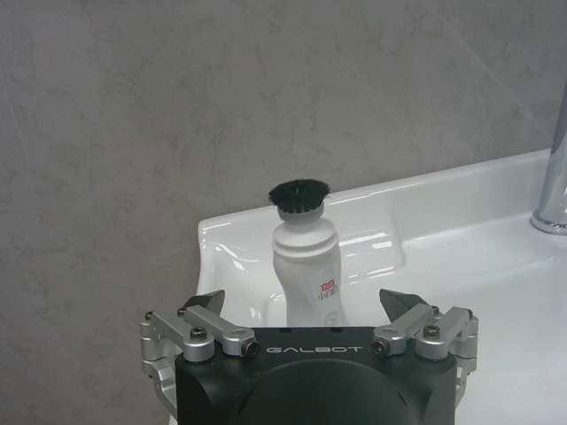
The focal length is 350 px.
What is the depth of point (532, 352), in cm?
34.0
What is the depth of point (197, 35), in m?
0.326
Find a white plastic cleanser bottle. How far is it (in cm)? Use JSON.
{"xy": [305, 270], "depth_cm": 19.1}
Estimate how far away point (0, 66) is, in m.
0.311
